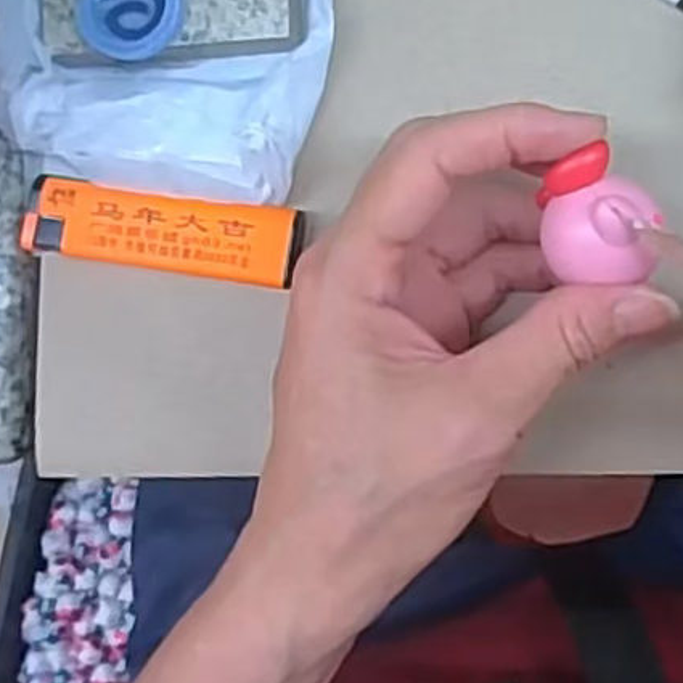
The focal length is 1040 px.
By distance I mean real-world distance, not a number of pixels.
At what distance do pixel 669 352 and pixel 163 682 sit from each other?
0.157 m

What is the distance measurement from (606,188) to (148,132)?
0.452ft

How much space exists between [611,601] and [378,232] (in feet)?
0.603

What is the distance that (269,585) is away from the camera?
0.255m

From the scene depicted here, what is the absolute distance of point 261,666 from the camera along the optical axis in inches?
10.20

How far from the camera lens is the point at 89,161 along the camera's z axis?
31.0 cm

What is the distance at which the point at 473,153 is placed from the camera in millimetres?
237

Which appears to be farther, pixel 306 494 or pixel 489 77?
pixel 489 77

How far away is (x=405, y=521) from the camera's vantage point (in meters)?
0.243

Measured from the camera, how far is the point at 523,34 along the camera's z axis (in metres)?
0.294

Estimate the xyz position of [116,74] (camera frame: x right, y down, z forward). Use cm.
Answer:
(-6.8, -8.0, 30.9)

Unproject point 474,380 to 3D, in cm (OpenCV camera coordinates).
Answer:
(3.1, 0.8, 24.0)

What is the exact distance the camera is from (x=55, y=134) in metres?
0.303

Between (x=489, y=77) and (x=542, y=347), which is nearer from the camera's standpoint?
(x=542, y=347)

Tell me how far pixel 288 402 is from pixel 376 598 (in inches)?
1.98

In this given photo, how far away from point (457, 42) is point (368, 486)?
0.135 m

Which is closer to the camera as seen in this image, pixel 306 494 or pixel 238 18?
pixel 306 494

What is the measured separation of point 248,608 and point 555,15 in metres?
0.181

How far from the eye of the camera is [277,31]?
288 mm

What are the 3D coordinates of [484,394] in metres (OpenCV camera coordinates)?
(0.033, 0.011, 0.238)

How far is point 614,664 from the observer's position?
340 mm
